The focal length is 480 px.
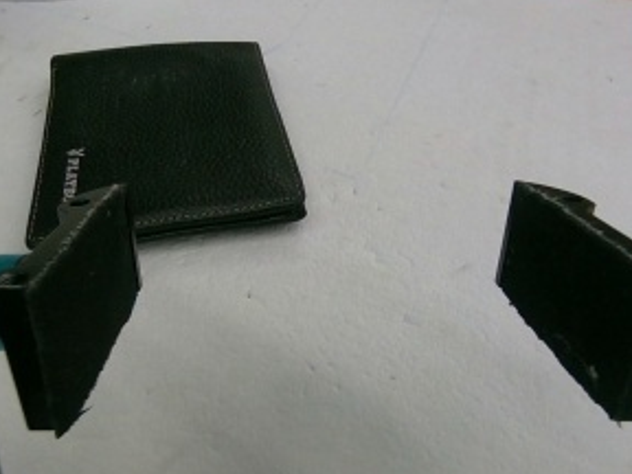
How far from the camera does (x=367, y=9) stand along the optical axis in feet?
0.965

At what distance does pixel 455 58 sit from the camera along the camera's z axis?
26.7 cm

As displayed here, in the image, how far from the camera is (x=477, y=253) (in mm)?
182

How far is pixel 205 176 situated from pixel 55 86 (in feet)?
0.290

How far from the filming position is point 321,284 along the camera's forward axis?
167 mm

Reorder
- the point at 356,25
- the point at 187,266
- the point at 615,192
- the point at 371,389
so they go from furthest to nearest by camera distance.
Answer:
the point at 356,25
the point at 615,192
the point at 187,266
the point at 371,389

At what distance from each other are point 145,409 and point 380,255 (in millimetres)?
94

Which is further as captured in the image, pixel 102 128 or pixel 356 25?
pixel 356 25

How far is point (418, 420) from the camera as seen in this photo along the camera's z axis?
14.1cm

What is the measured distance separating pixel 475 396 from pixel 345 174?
0.098 metres

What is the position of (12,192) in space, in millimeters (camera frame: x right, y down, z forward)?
(-120, -18, 178)

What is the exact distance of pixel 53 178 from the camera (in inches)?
6.54

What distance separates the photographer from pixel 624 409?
7.8 centimetres

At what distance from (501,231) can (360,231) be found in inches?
2.15

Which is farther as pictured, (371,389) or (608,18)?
(608,18)

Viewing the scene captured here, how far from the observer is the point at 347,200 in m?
0.192

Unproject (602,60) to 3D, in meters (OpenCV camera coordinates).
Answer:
(0.159, -0.099, 0.277)

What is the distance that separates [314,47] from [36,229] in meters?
0.176

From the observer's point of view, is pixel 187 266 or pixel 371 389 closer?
pixel 371 389

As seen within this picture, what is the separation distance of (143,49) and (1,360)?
15.0 centimetres

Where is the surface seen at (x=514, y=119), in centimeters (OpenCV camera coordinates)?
(9.5, -5.6, 23.6)

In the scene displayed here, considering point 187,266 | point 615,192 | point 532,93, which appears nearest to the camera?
point 187,266

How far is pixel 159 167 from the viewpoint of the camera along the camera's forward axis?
0.566 ft
